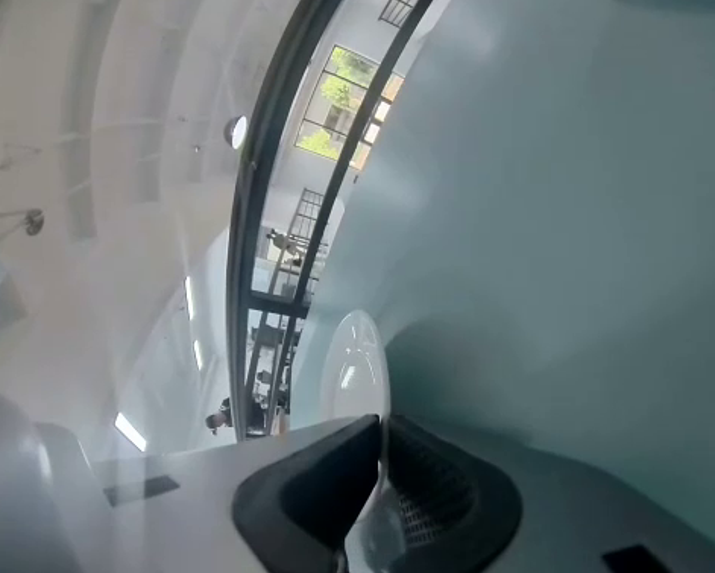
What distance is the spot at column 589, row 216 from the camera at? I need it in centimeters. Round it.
6 centimeters

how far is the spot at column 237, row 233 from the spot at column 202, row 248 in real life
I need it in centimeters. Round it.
366 centimeters

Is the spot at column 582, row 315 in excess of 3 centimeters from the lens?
yes

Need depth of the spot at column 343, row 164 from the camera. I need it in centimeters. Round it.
57 centimeters

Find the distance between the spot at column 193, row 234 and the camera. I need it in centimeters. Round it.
348 centimeters

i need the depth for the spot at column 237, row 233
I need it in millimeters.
616 millimeters

